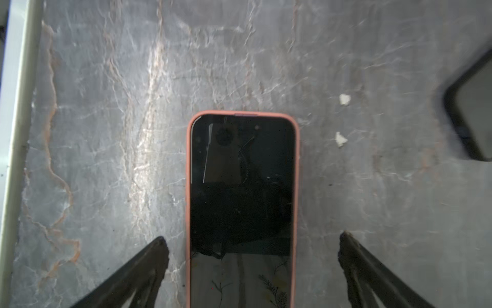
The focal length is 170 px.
From the end effector fingertips to the phone near column 241, row 186 it is 3.8 cm.
